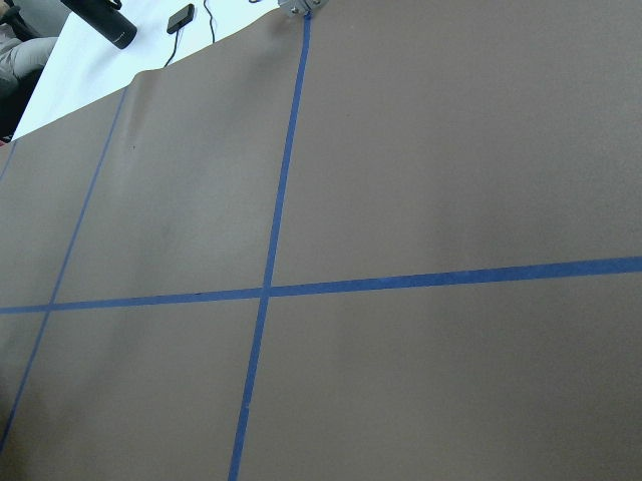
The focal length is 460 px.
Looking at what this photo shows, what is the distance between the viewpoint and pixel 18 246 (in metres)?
0.799

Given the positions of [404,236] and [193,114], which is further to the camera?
[193,114]

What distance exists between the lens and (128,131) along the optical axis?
736 mm

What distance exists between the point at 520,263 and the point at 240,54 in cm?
48.6

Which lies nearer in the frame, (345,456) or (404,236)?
(345,456)

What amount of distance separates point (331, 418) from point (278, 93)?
1.236ft

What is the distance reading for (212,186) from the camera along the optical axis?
559 millimetres

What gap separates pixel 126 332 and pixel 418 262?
361mm

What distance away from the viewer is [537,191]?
0.339m

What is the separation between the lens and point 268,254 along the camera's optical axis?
18.24 inches

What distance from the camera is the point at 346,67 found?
1.667 ft

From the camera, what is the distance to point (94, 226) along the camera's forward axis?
67.8cm

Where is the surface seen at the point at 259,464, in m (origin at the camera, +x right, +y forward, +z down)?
(-0.051, 0.377, 0.184)

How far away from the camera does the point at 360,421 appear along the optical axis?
344 mm

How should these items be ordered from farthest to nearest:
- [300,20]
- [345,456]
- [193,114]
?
[193,114]
[300,20]
[345,456]

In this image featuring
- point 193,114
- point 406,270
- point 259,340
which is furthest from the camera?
point 193,114

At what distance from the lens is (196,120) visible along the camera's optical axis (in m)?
0.635

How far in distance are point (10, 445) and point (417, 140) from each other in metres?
0.614

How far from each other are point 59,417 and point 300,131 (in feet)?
1.439

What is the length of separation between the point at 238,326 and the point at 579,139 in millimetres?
330

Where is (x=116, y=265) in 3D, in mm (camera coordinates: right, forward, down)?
(-268, 606, 34)

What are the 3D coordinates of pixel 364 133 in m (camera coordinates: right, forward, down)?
(0.042, 0.455, -0.104)

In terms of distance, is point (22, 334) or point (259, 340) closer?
point (259, 340)
